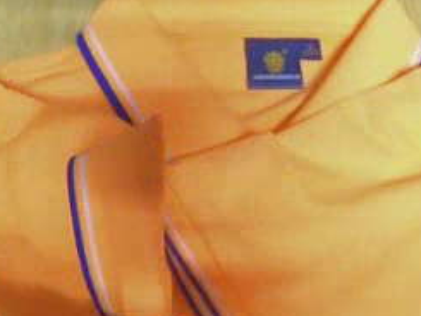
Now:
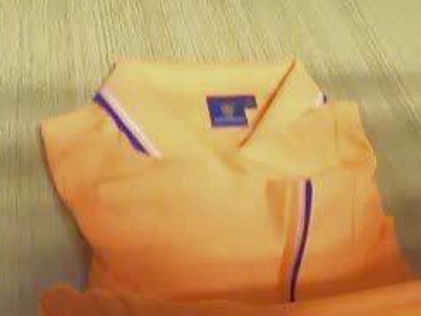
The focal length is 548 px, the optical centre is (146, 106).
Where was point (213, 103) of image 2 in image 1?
[255, 49]
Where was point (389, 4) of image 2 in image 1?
out of view
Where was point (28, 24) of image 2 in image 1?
out of view
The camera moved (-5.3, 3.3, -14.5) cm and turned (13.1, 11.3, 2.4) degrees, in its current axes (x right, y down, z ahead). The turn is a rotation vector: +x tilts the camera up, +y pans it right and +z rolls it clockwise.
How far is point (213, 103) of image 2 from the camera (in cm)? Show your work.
Match in image 1: (255, 49)
Lens distortion: too large to triangulate
Depth ≈ 41.7 cm
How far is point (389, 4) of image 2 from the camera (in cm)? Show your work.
Match in image 1: out of view, so can't triangulate
Depth ≈ 56.3 cm
